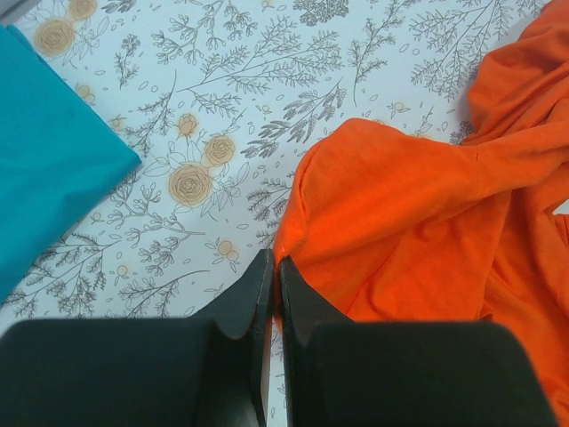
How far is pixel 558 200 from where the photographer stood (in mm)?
256

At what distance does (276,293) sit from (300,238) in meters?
0.047

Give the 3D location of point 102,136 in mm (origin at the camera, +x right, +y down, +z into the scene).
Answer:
(-153, -70, 303)

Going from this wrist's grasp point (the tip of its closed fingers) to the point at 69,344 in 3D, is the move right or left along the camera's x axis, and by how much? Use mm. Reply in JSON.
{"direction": "left", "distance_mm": 18}

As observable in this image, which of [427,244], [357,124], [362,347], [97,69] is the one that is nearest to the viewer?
[362,347]

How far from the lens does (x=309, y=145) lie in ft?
1.023

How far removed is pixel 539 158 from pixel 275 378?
0.227 metres

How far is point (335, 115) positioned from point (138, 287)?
23.3 cm

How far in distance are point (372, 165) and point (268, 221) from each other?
13.5 centimetres

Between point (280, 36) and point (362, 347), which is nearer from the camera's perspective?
point (362, 347)

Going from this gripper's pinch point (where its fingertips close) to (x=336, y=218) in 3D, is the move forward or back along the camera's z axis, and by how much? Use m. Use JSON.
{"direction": "forward", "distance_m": 0.024}

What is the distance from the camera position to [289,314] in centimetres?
8.3

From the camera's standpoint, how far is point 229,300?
9.1 centimetres

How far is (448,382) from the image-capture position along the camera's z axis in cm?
3.0

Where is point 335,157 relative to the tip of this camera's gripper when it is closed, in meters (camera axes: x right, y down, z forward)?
(0.031, -0.049, 0.030)

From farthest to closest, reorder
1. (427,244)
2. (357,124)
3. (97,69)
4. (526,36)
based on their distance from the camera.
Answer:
(97,69) > (526,36) > (427,244) > (357,124)

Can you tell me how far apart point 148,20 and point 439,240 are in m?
0.331

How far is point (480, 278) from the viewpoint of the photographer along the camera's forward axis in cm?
25.8

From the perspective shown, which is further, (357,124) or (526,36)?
(526,36)

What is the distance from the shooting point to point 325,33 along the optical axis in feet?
1.059

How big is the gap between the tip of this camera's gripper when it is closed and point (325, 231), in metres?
0.033

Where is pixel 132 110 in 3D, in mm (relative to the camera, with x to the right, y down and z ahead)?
(-135, -99, 323)

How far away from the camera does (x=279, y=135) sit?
0.314m

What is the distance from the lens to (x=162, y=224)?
31.0cm

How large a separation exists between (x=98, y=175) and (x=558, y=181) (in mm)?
366

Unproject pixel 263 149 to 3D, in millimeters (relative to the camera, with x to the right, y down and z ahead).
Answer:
(-12, -61, 314)

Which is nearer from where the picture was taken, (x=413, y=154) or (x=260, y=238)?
(x=413, y=154)
